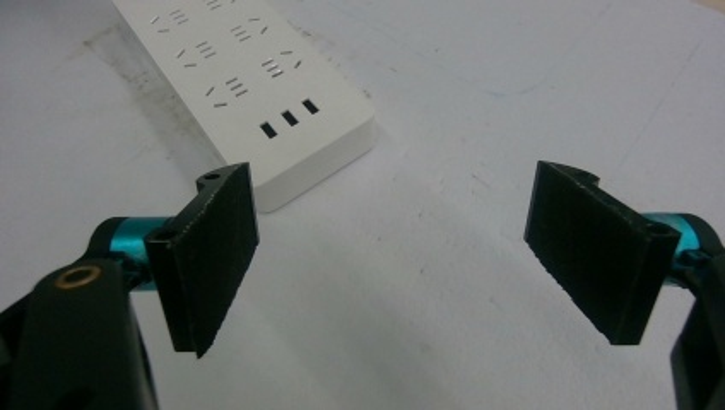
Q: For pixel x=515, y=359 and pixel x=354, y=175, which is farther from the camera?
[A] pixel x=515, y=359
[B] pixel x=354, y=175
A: B
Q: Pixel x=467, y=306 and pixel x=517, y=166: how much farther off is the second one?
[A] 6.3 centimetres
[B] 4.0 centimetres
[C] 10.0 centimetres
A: B
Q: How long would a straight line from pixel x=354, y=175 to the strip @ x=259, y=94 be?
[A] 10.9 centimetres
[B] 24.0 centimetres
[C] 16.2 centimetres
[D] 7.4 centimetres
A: D
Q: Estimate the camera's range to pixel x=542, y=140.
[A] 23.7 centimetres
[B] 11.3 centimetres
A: A
